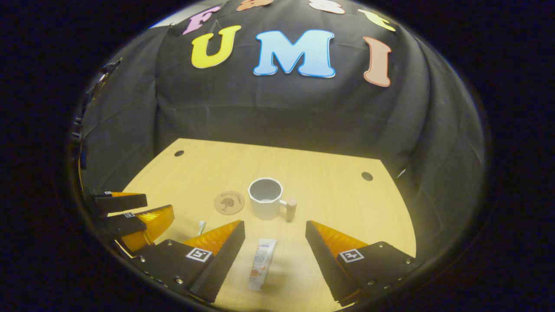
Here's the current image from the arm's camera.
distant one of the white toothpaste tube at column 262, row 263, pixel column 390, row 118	Pixel column 390, row 118.
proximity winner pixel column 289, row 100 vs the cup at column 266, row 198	The cup at column 266, row 198.
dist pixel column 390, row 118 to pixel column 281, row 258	776 millimetres.
